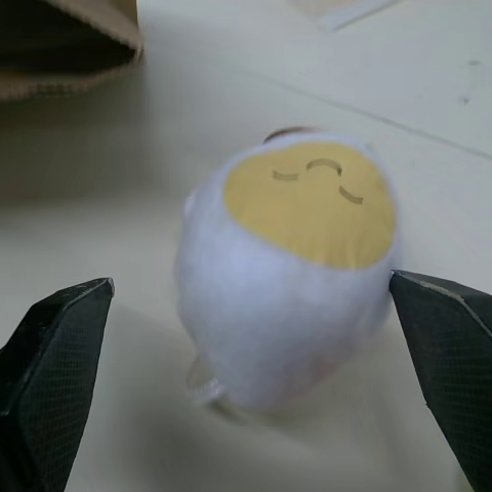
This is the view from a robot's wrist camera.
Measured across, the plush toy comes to five centimetres.
